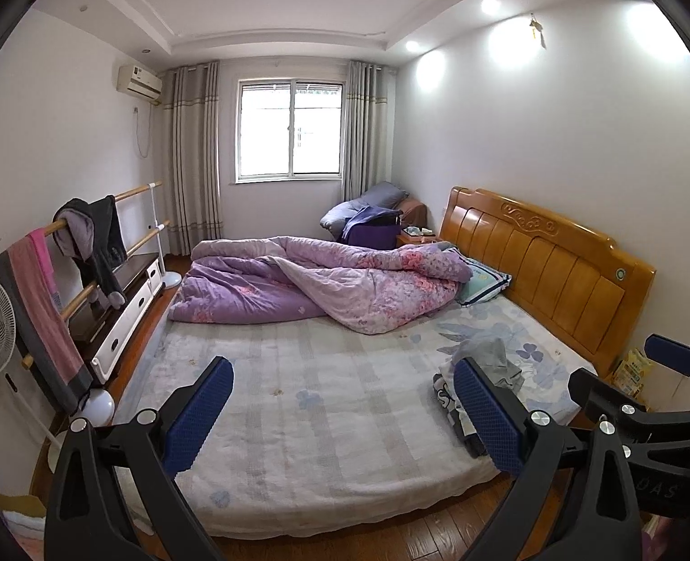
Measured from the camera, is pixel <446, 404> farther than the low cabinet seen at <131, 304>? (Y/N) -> N.
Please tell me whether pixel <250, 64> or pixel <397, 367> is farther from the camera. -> Pixel <250, 64>.
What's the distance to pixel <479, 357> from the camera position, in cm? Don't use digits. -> Seventy-nine centimetres.
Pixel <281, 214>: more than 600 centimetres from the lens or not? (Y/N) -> N.
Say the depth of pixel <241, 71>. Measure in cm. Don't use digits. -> Two hundred fifty-five centimetres.
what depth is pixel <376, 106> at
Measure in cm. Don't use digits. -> Three hundred nine centimetres.
